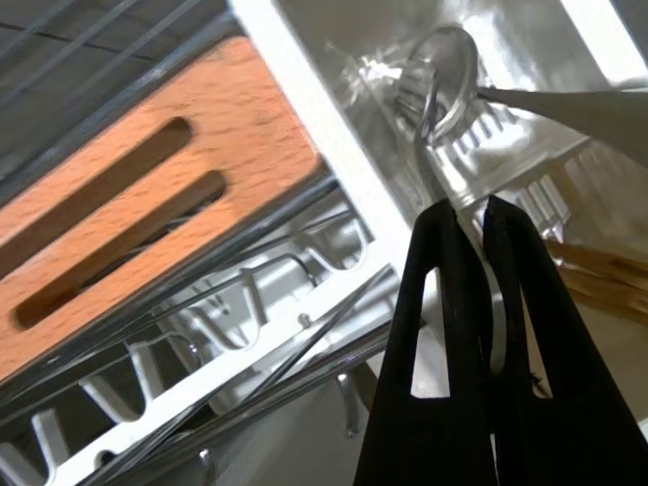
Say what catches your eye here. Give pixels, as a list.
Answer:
- silver fork (435, 84)
- slotted wooden strip (74, 213)

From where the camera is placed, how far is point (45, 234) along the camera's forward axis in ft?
0.70

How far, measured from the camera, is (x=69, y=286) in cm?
21.7

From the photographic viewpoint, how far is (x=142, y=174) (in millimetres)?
199

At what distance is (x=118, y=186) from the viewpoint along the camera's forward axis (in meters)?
0.20

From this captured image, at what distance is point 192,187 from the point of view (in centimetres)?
19.2

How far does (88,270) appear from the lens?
8.25 inches

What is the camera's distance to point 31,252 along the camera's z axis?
0.22 m

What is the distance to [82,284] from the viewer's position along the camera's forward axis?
214mm
